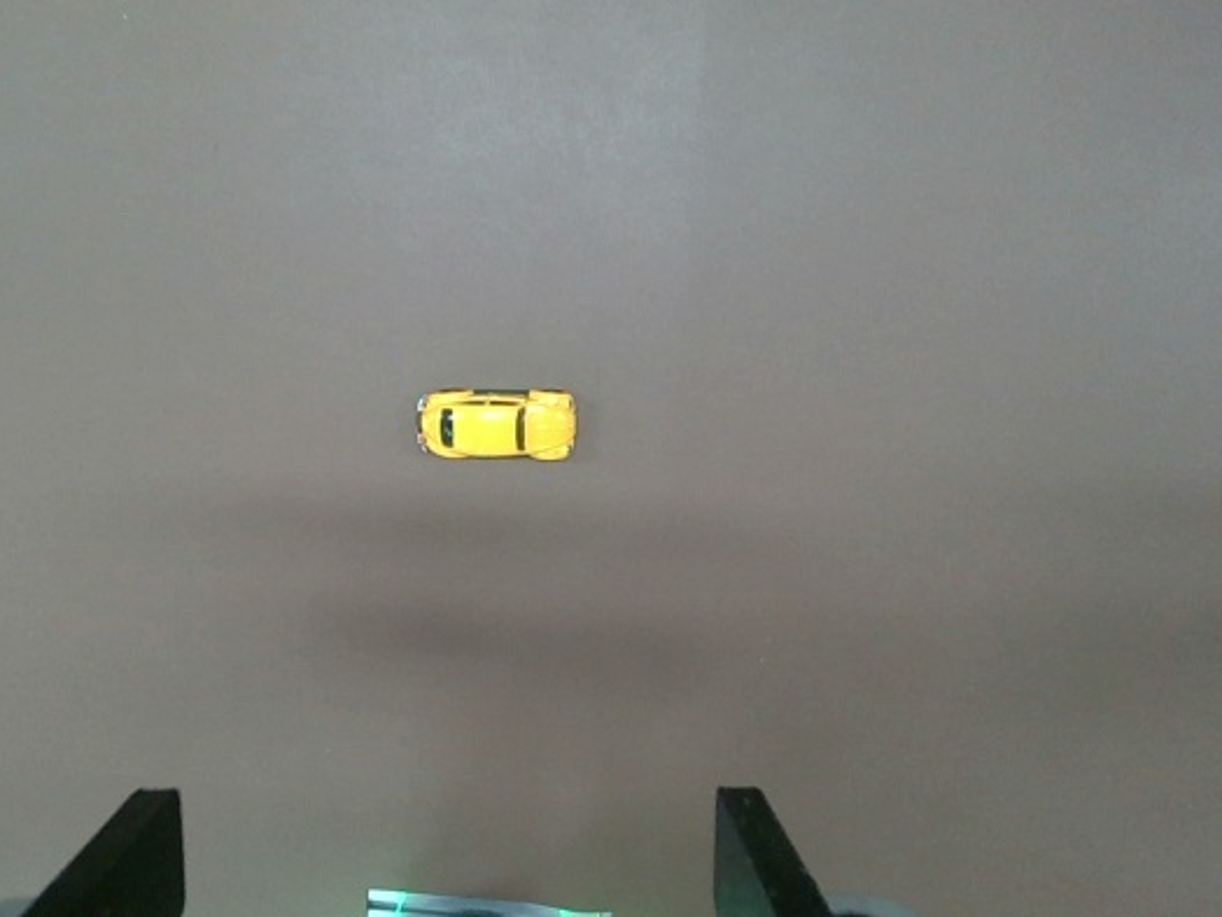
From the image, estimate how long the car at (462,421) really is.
10.6cm

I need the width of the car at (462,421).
4.5cm

